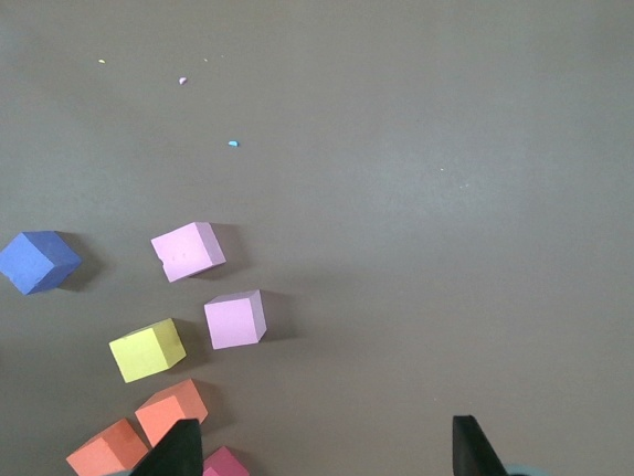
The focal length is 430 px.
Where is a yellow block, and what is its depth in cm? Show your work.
Location: (150, 350)
Edges: (139, 329), (157, 372)
Apparent size = √((157 - 139)² + (372 - 329)²) = 47 px
Physical size ≈ 6.1 cm
Distance from the camera = focal length × physical size / apparent size = 430 × 6.1 / 47 = 55.8 cm
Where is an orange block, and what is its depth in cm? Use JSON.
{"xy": [114, 452], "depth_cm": 57.1}
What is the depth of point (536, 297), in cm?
60.1
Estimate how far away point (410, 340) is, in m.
0.61
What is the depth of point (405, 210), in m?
0.59
